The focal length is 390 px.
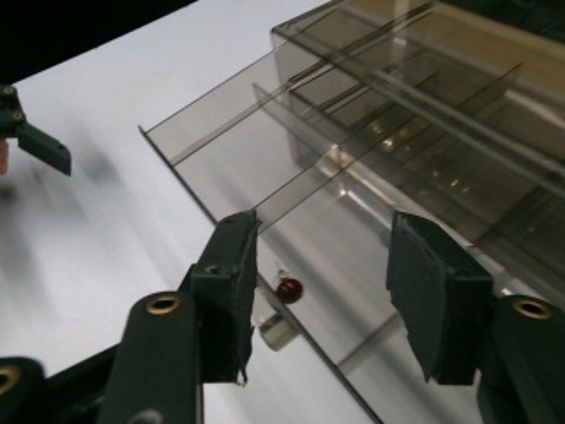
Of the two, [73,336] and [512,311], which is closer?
[512,311]

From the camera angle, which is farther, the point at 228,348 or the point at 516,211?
the point at 516,211

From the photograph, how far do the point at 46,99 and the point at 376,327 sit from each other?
1.336ft

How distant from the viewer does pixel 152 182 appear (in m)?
0.31

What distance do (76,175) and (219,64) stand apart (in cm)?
17.8

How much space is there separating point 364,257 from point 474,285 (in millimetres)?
168

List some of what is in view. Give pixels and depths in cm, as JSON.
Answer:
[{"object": "small knob", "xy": [276, 327], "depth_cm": 13.4}, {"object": "shallow drawer", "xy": [301, 219], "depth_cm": 25.9}]

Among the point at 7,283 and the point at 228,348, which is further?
the point at 7,283

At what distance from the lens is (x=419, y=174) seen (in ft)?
0.58

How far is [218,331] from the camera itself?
0.07 meters

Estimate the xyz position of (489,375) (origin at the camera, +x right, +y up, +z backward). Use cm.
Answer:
(3.7, -2.9, -6.8)

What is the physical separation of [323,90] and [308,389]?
15.5 cm

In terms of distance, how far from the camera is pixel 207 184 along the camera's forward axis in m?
0.29

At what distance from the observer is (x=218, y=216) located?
273 mm

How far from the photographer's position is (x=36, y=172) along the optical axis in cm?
33.8

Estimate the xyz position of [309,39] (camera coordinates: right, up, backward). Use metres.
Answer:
(0.014, 0.090, -0.201)

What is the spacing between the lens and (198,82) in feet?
1.26

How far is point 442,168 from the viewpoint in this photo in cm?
16.3
